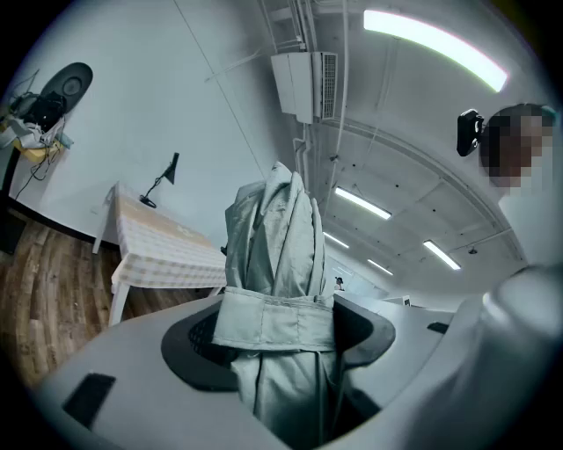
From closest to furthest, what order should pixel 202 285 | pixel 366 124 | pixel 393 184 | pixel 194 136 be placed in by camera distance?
pixel 202 285, pixel 194 136, pixel 366 124, pixel 393 184

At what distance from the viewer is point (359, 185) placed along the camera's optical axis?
10.121ft

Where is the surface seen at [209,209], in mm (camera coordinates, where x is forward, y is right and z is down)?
(1879, -1092, -252)

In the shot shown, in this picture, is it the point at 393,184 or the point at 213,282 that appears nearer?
the point at 213,282

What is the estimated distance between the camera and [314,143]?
2.222 m

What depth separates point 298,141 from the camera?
7.055ft

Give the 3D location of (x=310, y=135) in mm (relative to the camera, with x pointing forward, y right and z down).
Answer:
(2012, 511, -1566)

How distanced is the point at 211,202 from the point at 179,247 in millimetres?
1262

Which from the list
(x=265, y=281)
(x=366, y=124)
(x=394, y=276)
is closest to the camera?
(x=265, y=281)

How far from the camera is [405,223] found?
2.876 meters

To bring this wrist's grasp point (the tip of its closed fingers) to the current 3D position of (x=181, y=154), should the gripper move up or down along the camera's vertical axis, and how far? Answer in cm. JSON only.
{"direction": "up", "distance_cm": 84.5}

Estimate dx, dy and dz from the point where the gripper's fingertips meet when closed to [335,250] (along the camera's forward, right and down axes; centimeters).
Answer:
(532.9, 232.6, 102.1)

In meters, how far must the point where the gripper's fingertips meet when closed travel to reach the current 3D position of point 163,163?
1.691

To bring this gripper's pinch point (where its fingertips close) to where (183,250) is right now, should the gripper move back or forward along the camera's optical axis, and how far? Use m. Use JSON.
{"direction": "forward", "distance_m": 0.646}

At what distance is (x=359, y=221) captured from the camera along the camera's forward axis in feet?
14.305

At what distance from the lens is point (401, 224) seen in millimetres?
2998

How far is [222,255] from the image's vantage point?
1.271 metres

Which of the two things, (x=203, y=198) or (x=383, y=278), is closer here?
(x=203, y=198)

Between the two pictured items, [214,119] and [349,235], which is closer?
[214,119]

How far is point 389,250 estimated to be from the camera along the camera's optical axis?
14.286 ft

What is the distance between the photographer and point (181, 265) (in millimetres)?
623

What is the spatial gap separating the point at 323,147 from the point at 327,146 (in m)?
0.122

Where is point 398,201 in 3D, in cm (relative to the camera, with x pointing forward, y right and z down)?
(257.0, 280.5, -58.8)

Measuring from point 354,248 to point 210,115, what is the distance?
6.084m

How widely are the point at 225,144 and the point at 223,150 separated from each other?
91mm

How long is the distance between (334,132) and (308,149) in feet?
2.522

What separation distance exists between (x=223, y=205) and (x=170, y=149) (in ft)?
3.819
